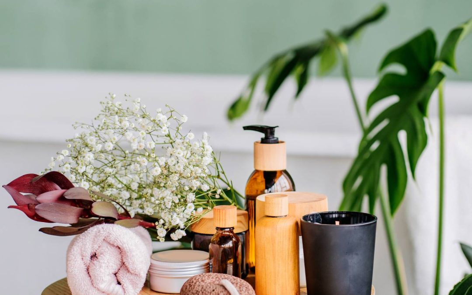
- Work out how far the cosmetic jar with white lid is from the camera's viewpoint. [inches]
- The range from the camera to the cosmetic jar with white lid is 36.1 inches.
- Determine whether the amber glass pump bottle at (x=265, y=176) is positioned farther from the camera than the black matte candle vessel. (yes/no)
- Yes
- Depth of the small amber dropper bottle at (x=225, y=243) from the viewer in inches?
- The distance between the lens and the small amber dropper bottle at (x=225, y=243) is 36.1 inches.
- Does the camera see the surface at (x=387, y=124) from a shorter distance than the surface at (x=266, y=148)? (yes/no)
- No
- Depth estimate for the surface at (x=112, y=232), please. [inches]
- In camera coordinates, the surface at (x=112, y=232) has a depth of 34.7 inches.
- Depth estimate for the wooden cylindrical container at (x=277, y=249), please. [inches]
- Seen from the camera, the wooden cylindrical container at (x=277, y=249) lies at a depth of 34.7 inches.
- What's the depth to the surface at (x=169, y=183) in inches?
- The surface at (x=169, y=183) sits 36.2 inches from the camera.
